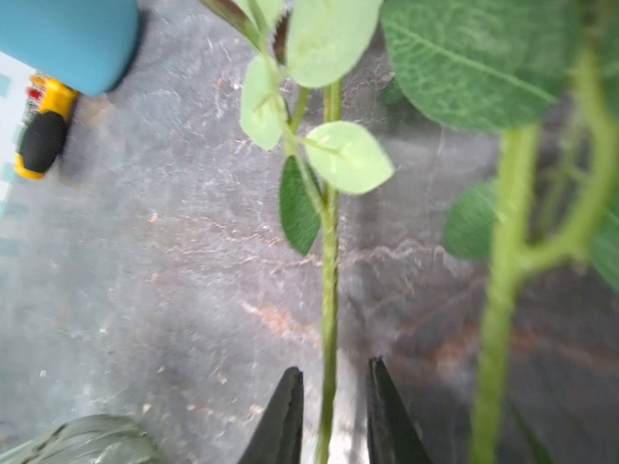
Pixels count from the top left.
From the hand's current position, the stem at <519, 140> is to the right.
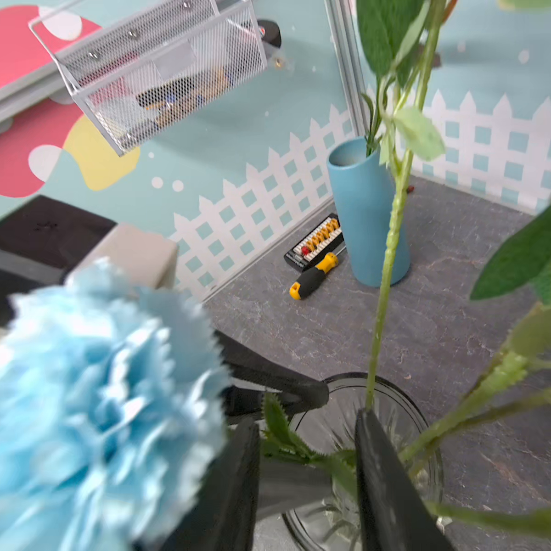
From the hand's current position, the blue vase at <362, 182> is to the right.
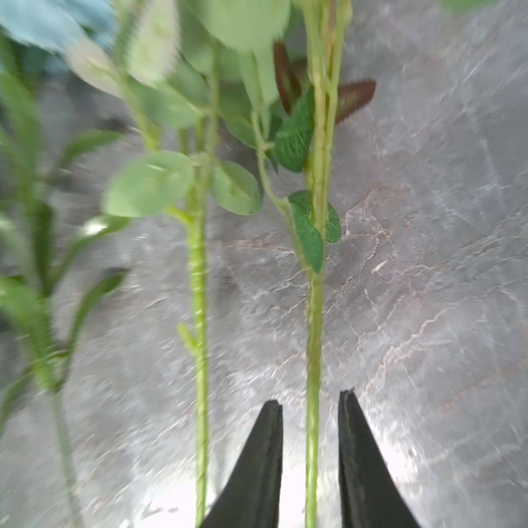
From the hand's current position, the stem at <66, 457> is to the left.
